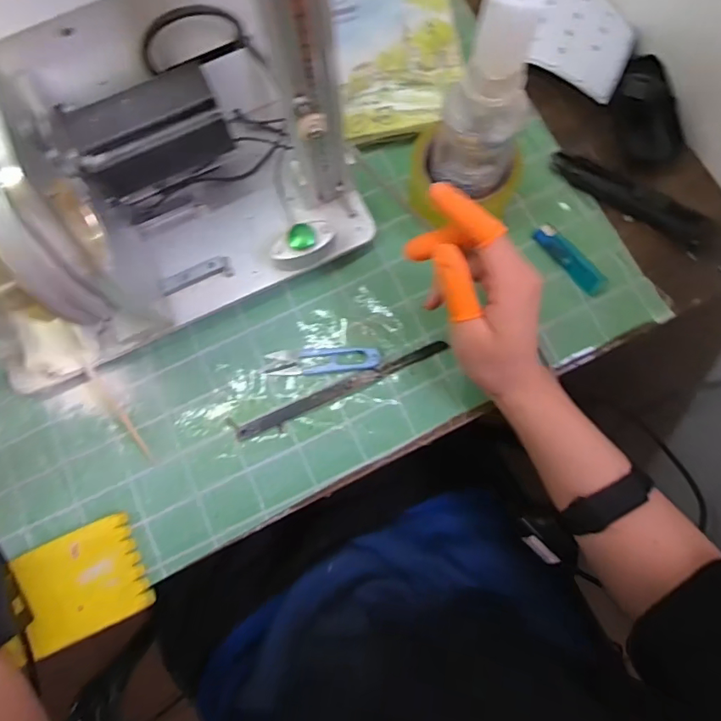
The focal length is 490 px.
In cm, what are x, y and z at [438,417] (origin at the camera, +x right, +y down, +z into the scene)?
(6.9, 5.0, 43.5)

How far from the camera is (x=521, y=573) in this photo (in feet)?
1.432

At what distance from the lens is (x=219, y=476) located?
426 millimetres

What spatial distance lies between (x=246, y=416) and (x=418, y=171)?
267mm

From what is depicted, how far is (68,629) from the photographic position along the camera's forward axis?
39.0 centimetres

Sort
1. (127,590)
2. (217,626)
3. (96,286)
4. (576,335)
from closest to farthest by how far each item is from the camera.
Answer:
(96,286) < (127,590) < (576,335) < (217,626)

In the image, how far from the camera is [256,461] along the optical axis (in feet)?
1.404

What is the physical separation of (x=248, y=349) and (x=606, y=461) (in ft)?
1.028

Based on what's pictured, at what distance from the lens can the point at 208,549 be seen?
16.32 inches

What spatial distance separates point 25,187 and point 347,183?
0.858 ft

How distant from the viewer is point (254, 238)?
453mm

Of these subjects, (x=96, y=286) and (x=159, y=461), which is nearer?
(x=96, y=286)

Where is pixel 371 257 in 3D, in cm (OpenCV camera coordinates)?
(1.1, -9.6, 46.2)

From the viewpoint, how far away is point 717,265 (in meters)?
0.446

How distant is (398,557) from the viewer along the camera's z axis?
463 mm

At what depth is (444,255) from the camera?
34.1cm

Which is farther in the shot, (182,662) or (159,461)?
(182,662)

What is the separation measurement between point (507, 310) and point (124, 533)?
1.167 ft

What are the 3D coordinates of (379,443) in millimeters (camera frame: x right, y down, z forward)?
(17, 72, 431)

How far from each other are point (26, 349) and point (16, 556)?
0.558 feet

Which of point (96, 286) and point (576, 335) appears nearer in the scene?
point (96, 286)

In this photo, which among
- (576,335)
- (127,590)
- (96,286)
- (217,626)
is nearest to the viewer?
(96,286)

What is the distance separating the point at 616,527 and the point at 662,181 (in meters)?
0.332
